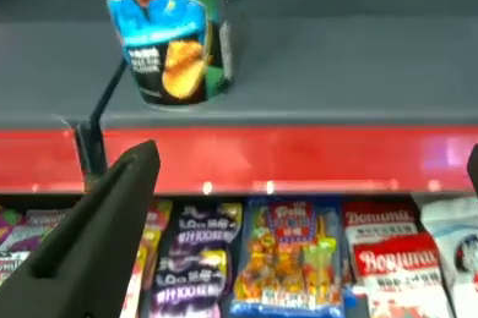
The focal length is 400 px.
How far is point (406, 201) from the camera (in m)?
0.690
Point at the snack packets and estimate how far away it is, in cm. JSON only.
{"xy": [287, 272], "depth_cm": 59.0}
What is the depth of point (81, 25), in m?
0.331
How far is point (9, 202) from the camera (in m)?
0.711
